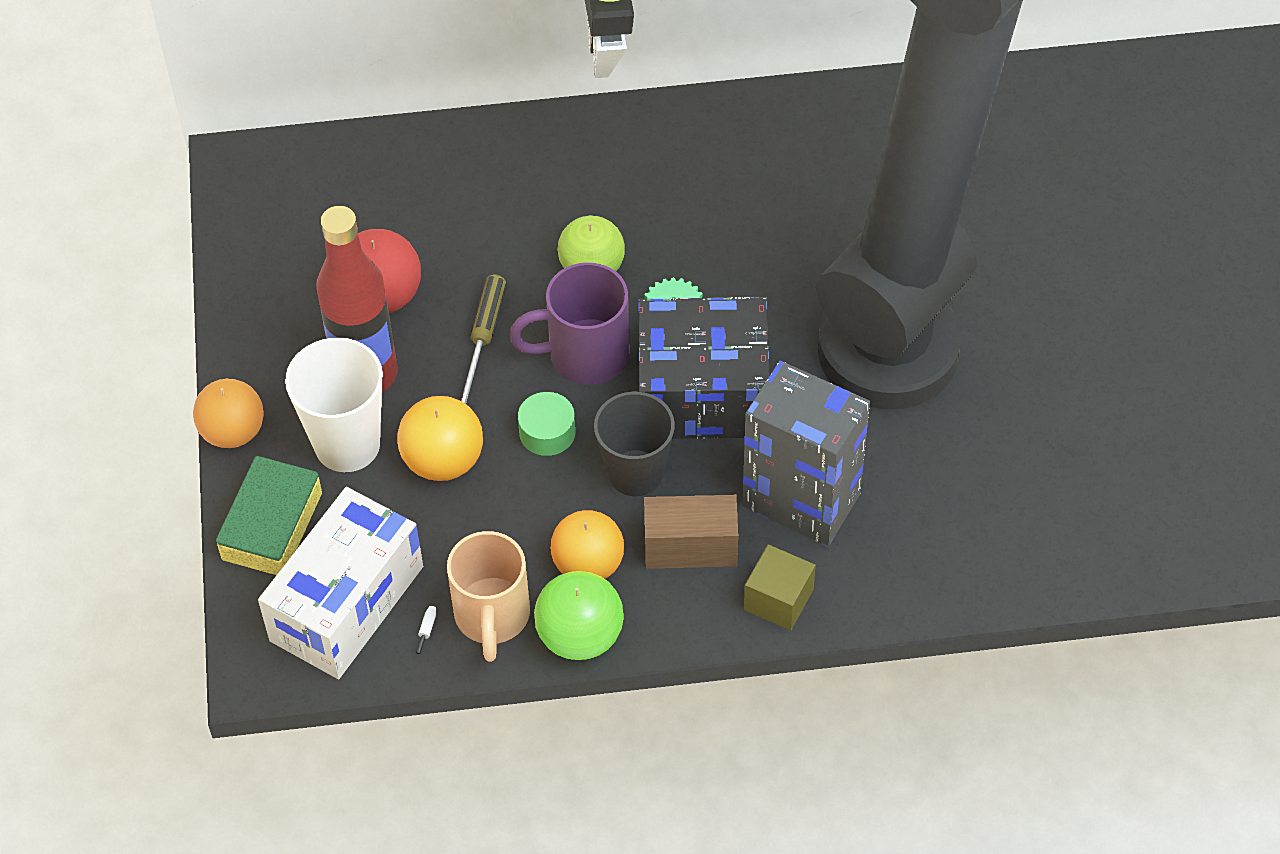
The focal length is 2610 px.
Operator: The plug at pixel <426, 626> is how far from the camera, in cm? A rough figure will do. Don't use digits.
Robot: two hundred twenty-nine centimetres
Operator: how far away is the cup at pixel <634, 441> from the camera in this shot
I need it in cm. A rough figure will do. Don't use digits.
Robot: two hundred thirty-nine centimetres
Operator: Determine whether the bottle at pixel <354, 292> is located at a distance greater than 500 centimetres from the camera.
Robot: no
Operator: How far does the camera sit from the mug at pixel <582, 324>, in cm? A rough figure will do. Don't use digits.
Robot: two hundred forty-seven centimetres
